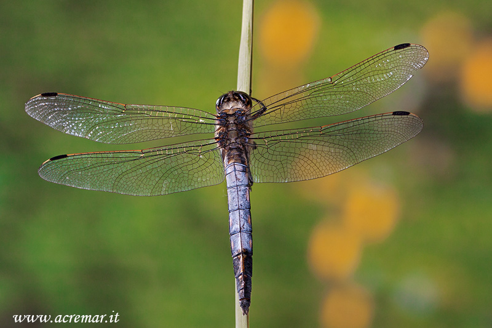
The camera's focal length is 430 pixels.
What is the longest measurement of the dragonfly?
7.8 centimeters
How far back from the lens is the dragonfly?
8.8 centimeters
